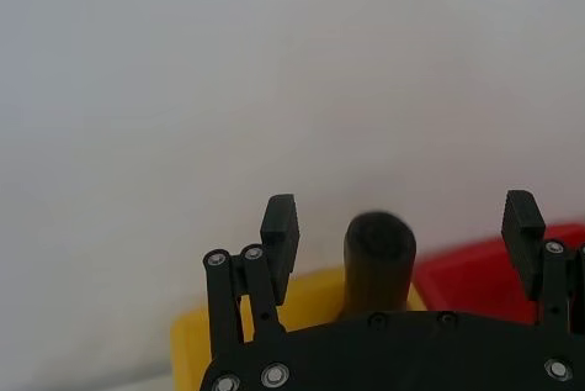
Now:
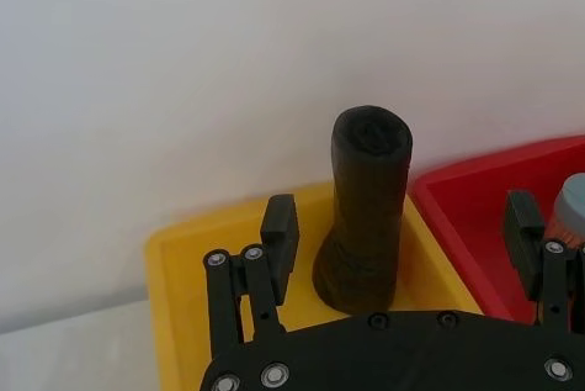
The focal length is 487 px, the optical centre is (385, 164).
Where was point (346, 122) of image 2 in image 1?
[357, 227]
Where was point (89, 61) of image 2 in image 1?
[136, 169]
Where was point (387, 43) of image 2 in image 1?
[394, 150]
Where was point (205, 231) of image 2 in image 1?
hidden
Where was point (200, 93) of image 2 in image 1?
[228, 193]
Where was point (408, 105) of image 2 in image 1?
[412, 200]
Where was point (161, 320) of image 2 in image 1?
out of view
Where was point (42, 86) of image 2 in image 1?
[94, 190]
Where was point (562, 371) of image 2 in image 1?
on the gripper
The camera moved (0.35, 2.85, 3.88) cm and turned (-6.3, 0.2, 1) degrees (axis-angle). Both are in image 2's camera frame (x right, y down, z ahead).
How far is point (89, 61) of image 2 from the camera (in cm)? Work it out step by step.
Same point in image 1: (136, 169)
Lens distortion: small
Without the rotation = (136, 169) rotated by (6.3, -0.2, -1) degrees = (132, 120)
Shift in y = 120 − 61 = 59 px
Pixels from centre = 120 − 164 = -44 px
Depth = (focal length × move down − pixels from centre × move ahead) / shift = (487 × 2.85 − (-44) × 3.88) / 59 = (1387.95 − (-170.72)) / 59 = 1558.67 / 59 = 26.4 cm
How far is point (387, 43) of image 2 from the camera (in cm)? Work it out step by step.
Same point in image 1: (394, 150)
Lens distortion: small
Without the rotation = (394, 150) rotated by (6.3, -0.2, -1) degrees = (392, 96)
Shift in y = 96 − 43 = 53 px
Pixels from centre = 96 − 164 = -68 px
Depth = (focal length × move down − pixels from centre × move ahead) / shift = (487 × 2.85 − (-68) × 3.88) / 53 = (1387.95 − (-263.84)) / 53 = 1651.79 / 53 = 31.2 cm
